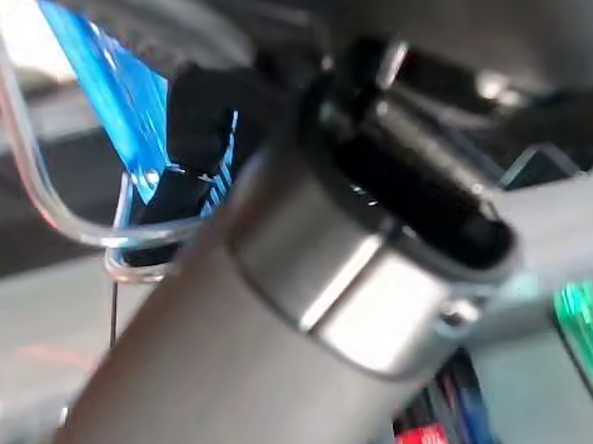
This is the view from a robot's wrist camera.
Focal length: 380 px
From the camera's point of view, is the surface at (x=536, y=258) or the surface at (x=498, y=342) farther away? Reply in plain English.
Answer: Depth comparison of the surface at (x=498, y=342) and the surface at (x=536, y=258): the farther is the surface at (x=498, y=342).
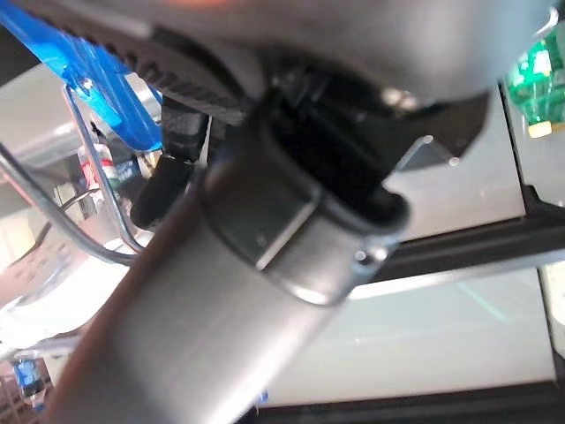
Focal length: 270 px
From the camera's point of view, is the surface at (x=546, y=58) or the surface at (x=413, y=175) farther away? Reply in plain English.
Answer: Depth comparison of the surface at (x=413, y=175) and the surface at (x=546, y=58): the farther is the surface at (x=413, y=175).
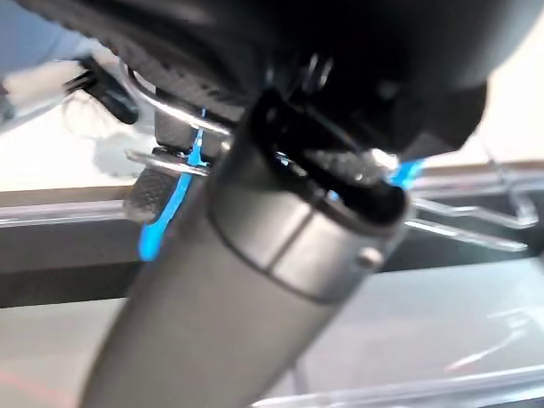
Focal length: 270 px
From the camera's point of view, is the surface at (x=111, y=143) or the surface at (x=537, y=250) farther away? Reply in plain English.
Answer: Depth comparison of the surface at (x=537, y=250) and the surface at (x=111, y=143): the farther is the surface at (x=537, y=250).
